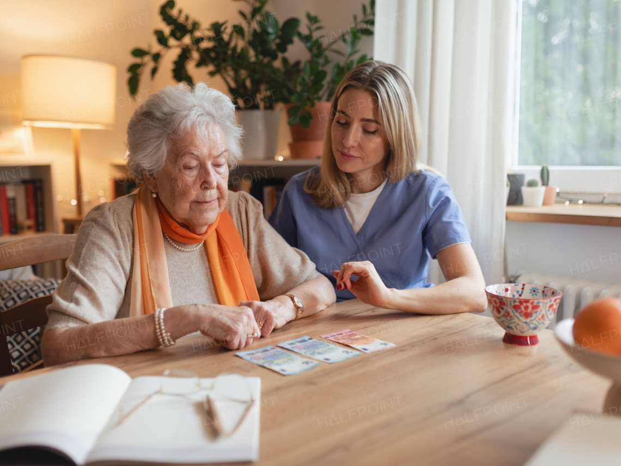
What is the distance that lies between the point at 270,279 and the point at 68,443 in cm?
86

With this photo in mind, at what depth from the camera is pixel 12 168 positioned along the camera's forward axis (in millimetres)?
3210

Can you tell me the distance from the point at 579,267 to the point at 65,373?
178 cm

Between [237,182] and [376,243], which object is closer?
[376,243]

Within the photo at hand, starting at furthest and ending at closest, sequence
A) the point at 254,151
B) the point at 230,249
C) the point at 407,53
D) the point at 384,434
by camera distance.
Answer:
1. the point at 254,151
2. the point at 407,53
3. the point at 230,249
4. the point at 384,434

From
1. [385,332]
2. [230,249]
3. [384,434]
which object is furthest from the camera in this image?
[230,249]

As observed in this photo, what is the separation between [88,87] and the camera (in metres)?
3.11

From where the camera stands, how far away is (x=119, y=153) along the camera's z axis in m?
3.86

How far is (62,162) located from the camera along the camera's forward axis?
353cm

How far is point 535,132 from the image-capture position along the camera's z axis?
220 cm

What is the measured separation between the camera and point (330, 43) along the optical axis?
2.60 meters

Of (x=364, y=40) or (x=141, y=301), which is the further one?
(x=364, y=40)

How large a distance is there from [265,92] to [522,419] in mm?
2367

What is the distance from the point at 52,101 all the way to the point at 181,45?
842 millimetres

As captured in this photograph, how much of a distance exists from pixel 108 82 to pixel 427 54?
2.07m

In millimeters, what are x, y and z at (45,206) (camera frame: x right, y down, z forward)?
(-1636, -162, 3195)

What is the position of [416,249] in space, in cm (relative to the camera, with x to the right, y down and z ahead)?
(34, 5, 166)

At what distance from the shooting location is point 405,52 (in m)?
2.22

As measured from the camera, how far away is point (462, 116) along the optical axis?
2.04 meters

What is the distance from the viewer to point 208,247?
4.67 ft

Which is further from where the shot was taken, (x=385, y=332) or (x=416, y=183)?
(x=416, y=183)

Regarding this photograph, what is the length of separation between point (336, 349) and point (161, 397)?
15.1 inches

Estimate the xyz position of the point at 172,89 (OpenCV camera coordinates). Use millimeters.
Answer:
(-366, -381, 1371)
